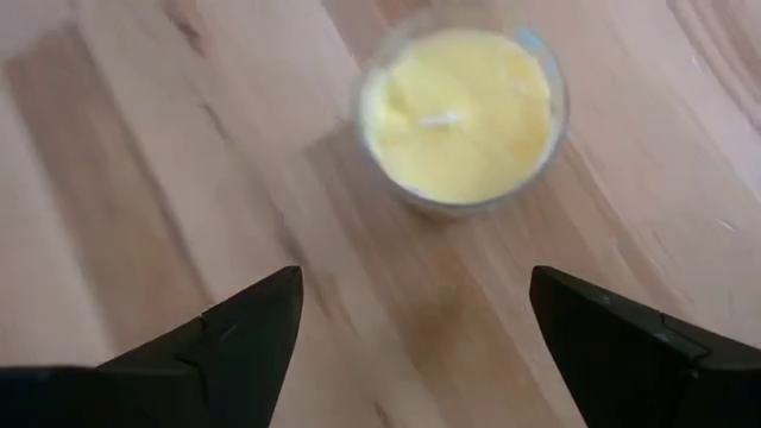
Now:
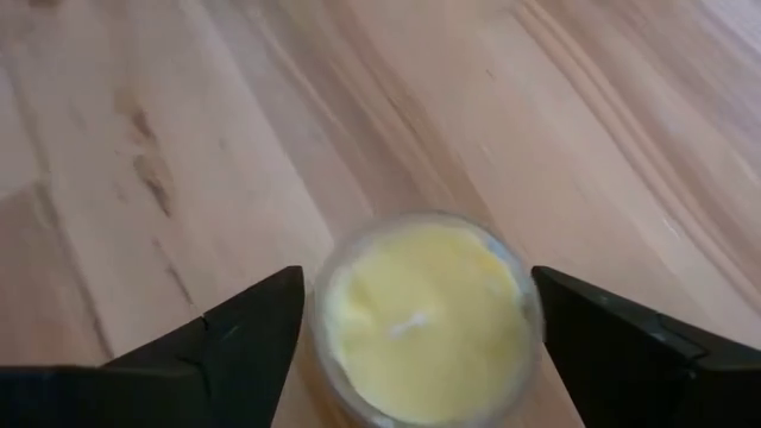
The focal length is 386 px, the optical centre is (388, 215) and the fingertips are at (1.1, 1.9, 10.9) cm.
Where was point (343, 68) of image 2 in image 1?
out of view
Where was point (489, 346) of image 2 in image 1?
[514, 141]
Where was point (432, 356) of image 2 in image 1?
[461, 150]
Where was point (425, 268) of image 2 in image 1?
[457, 72]
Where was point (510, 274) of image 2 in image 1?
[542, 74]
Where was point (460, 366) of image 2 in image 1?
[487, 158]
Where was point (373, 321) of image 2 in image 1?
[408, 120]
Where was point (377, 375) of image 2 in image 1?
[410, 167]
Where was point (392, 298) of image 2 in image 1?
[425, 99]
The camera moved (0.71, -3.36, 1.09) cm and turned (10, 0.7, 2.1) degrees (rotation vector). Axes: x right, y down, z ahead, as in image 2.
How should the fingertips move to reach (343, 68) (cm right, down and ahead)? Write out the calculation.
In image 1: out of view, so can't triangulate
Depth ≈ 15.6 cm
Right of the camera = (x − centre x) × depth ÷ focal length = (343 − 388) × 15.6 ÷ 386 = -1.8 cm
Down from the camera = (y − centre y) × depth ÷ focal length = (68 − 215) × 15.6 ÷ 386 = -5.9 cm
From the fingertips = (right, down, depth) − fingertips = (-1.8, -5.9, 15.6) − (1.1, 1.9, 10.9) = (-2.9, -7.8, 4.7) cm
If I closed now, would that point be between the fingertips? no
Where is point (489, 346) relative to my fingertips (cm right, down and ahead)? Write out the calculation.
In image 1: (514, 141)
Lens distortion: small
Corrected for the turn = (514, 141) rotated by (-10, -0.7, -2.1) degrees = (505, 205)
Disparity in y = 205 − 346 = -141 px
Pixels from centre = 205 − 215 = -10 px
Depth = (focal length × move down − pixels from centre × move ahead) ÷ disparity = (386 × (-3.36) − (-10) × 1.09) ÷ (-141) = (-1296.96 − (-10.9)) ÷ (-141) = -1286.06 ÷ (-141) = 9.1 cm
Right of the camera = (x − centre x) × depth ÷ focal length = (489 − 388) × 9.1 ÷ 386 = 2.4 cm
Down from the camera = (y − centre y) × depth ÷ focal length = (346 − 215) × 9.1 ÷ 386 = 3.1 cm
From the fingertips = (right, down, depth) − fingertips = (2.4, 3.1, 9.1) − (1.1, 1.9, 10.9) = (1.3, 1.2, -1.8) cm
If I closed now, would that point be between the fingertips? yes
